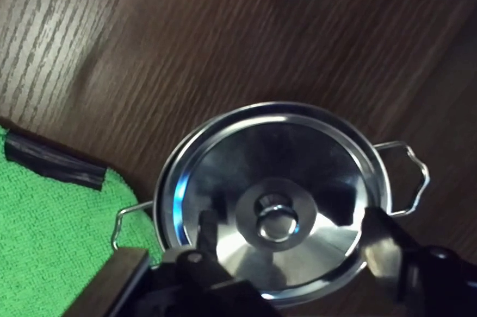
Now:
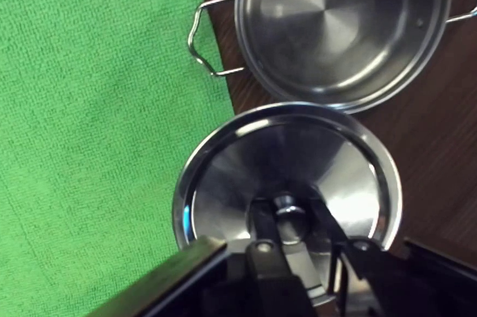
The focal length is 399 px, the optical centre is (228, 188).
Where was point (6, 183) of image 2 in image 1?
out of view
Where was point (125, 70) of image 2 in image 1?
[69, 260]
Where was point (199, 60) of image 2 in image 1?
hidden
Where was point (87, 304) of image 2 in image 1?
out of view
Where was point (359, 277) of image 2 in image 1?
on the gripper
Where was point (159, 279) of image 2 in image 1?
on the gripper
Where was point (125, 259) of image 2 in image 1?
out of view
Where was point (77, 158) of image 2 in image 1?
out of view
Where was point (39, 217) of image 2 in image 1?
out of view
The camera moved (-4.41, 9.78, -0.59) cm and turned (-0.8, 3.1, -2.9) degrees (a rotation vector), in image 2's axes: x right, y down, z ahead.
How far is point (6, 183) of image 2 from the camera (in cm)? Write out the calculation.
Same point in image 1: out of view, so can't triangulate
Depth by eye ~ 24.5 cm
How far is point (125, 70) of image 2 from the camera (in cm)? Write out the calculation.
Same point in image 1: (69, 260)
Lens distortion: small
Without the rotation = (69, 260) rotated by (0.8, -3.1, 2.9) degrees = (40, 247)
Disparity in y = 247 - 70 = 177 px
Pixels from centre = 247 - 188 = 59 px
Depth = (focal length * move down - pixels from centre * move ahead) / disparity = (399 * 9.78 - 59 * (-0.59)) / 177 = (3902.22 - (-34.81)) / 177 = 3937.03 / 177 = 22.2 cm
